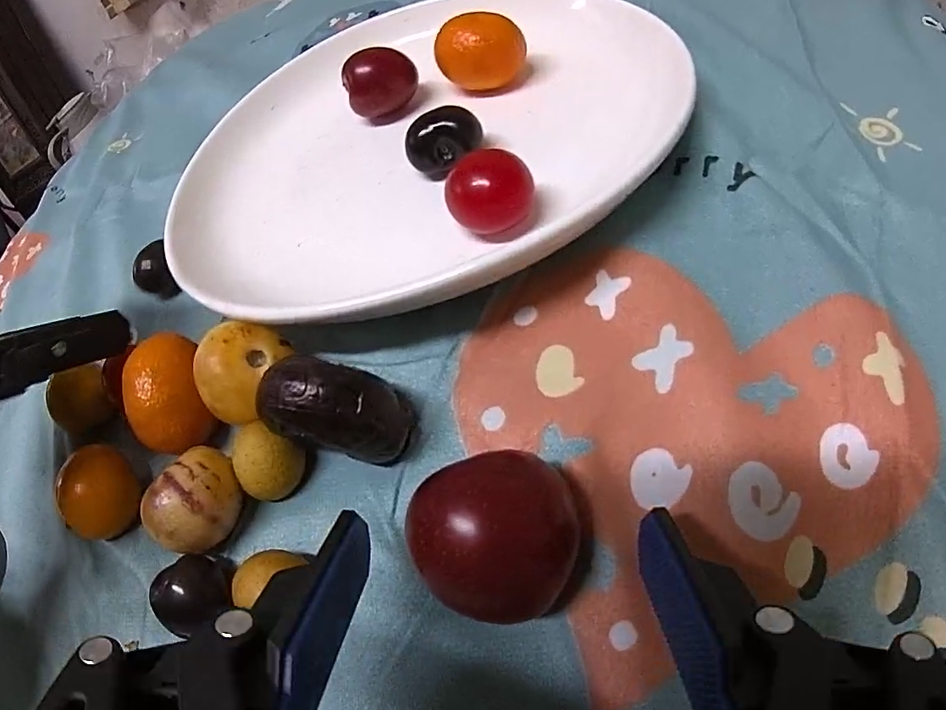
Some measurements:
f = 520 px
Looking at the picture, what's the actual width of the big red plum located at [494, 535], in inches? Around 1.6 inches
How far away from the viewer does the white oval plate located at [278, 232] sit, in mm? Around 220 millimetres
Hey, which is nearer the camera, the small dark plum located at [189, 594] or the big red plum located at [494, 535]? The big red plum
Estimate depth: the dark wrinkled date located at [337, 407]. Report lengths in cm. Around 13.4 centimetres
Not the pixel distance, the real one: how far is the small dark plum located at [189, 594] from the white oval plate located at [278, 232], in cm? Around 16.4 centimetres
